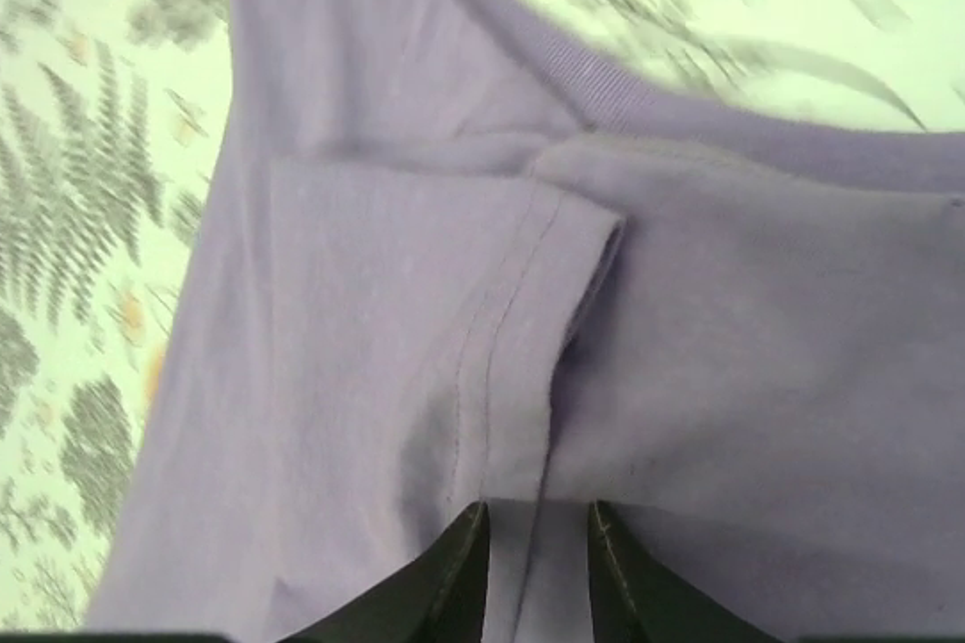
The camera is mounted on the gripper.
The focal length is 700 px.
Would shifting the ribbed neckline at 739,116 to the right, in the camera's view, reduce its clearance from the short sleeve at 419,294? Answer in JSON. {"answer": "no"}
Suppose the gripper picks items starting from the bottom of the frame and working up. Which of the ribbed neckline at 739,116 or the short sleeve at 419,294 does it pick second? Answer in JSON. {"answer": "the ribbed neckline"}
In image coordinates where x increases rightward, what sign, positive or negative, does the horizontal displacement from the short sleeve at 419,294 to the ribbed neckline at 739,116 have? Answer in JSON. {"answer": "positive"}
